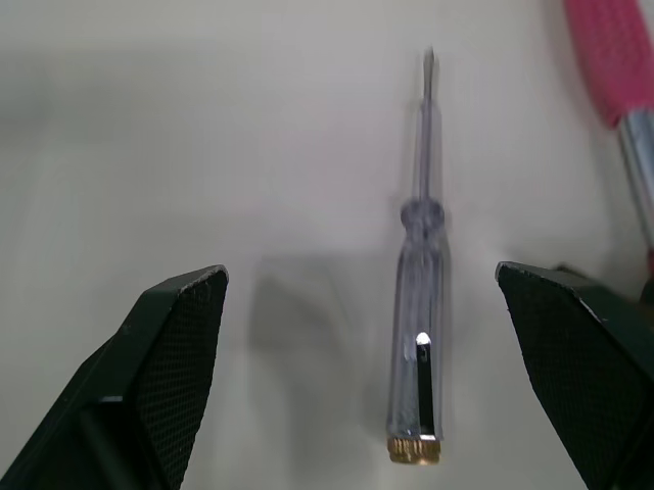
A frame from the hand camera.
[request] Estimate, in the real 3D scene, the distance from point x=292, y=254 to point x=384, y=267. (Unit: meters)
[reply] 0.028 m
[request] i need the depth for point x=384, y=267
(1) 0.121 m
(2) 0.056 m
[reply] (1)
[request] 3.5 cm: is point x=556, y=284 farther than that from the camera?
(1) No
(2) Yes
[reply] (2)
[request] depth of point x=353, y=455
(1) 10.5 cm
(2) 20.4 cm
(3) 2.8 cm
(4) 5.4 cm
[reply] (1)
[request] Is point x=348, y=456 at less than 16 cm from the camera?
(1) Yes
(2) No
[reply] (1)
